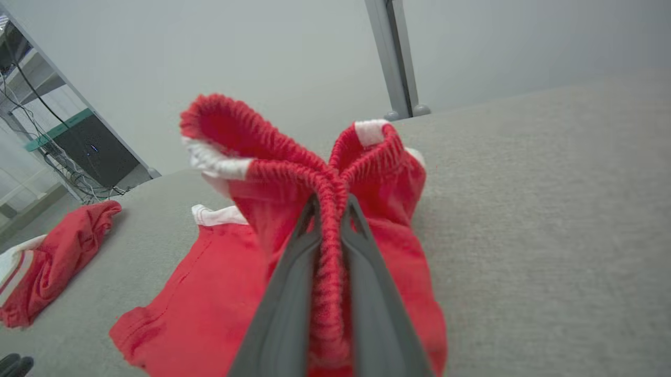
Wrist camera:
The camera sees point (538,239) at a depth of 156mm.
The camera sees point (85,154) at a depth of 1482mm.
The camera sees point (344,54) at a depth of 565mm.
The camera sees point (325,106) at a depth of 655mm.
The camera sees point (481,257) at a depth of 160mm.
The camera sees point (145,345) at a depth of 178mm.
